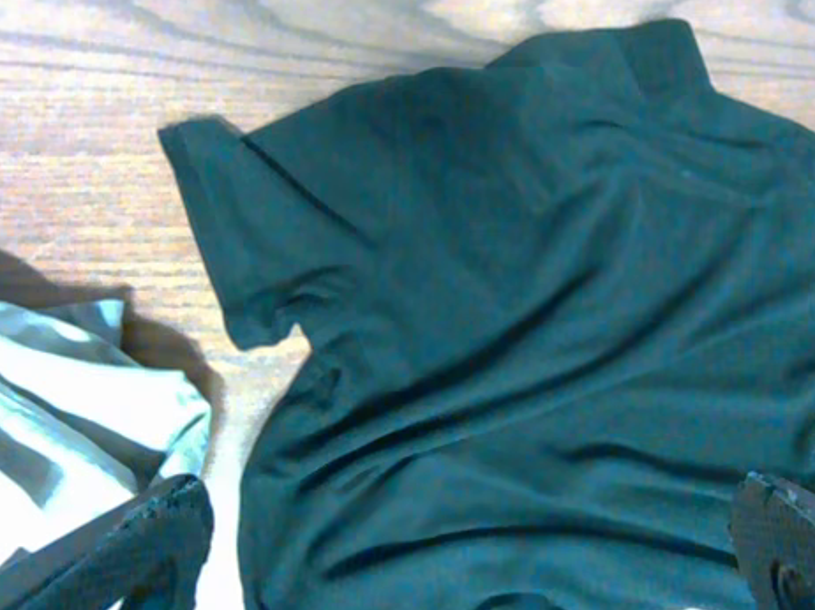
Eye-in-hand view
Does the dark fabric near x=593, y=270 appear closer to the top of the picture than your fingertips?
Yes.
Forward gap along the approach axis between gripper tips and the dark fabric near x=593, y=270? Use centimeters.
31 centimeters.
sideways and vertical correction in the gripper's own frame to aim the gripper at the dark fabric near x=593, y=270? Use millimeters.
86 millimeters to the right, 90 millimeters down.
